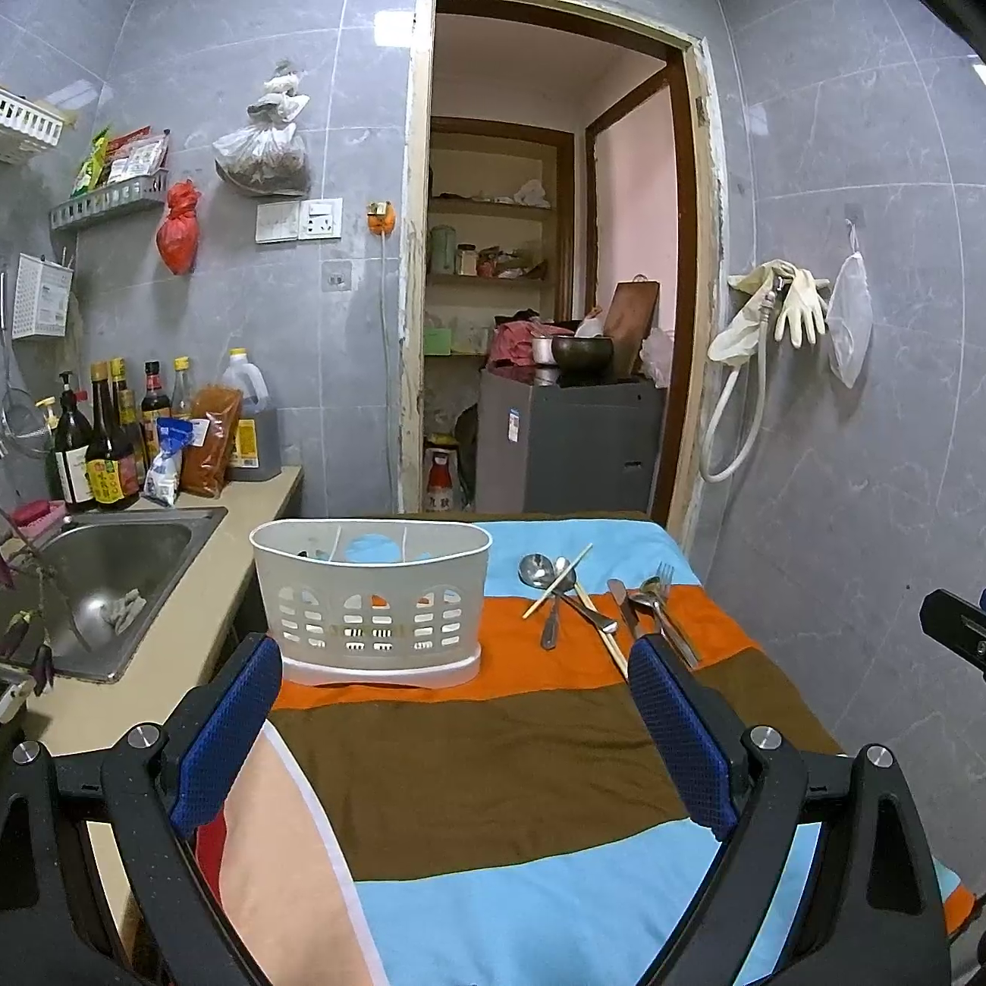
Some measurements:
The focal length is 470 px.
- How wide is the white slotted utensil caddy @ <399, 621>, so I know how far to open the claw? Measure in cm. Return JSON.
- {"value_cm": 17.6}
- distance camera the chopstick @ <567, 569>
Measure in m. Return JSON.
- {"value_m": 0.549}
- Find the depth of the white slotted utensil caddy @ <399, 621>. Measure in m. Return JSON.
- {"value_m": 0.348}
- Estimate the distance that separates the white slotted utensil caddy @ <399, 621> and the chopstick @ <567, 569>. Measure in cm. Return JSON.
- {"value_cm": 27.1}
